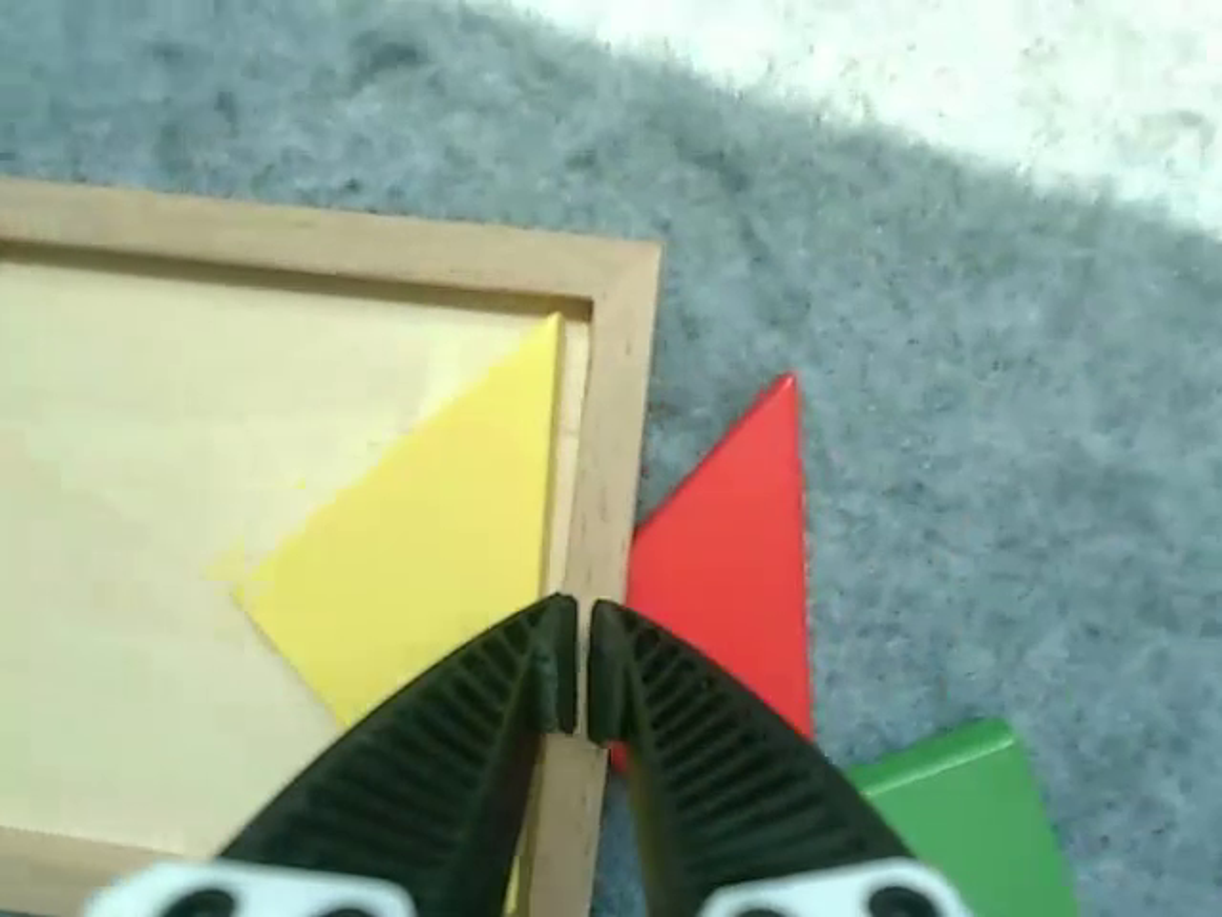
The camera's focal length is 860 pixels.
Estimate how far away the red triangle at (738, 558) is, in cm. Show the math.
True size ≈ 2.9 cm
Endpoints: (629, 563), (806, 556)
Size in pixels = √((806 − 629)² + (563 − 556)²) = 177 px
Depth = focal length × true size ÷ size in pixels = 860 × 2.9 ÷ 177 = 14.1 cm
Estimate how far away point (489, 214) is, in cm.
14.4
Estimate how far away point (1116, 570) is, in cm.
14.6
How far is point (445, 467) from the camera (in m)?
0.138
